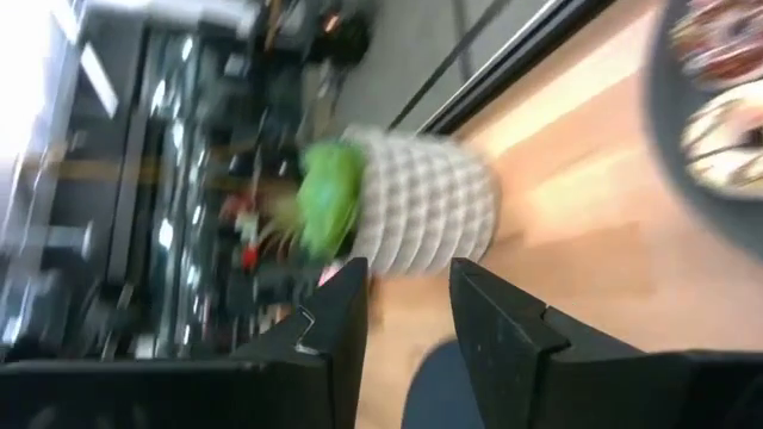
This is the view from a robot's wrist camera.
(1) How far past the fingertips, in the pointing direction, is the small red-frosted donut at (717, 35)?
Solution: 9.5 cm
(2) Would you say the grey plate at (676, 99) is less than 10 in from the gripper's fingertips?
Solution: yes
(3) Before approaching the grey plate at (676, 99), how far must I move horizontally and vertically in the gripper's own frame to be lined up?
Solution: right by 13.9 cm; up by 4.1 cm
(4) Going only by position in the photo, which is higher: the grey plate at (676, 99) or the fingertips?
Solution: the grey plate at (676, 99)
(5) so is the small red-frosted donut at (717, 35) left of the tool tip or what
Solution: no
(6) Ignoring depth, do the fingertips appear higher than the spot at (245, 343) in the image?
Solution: yes
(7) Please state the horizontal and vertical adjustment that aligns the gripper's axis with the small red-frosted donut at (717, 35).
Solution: right by 14.2 cm; up by 7.0 cm
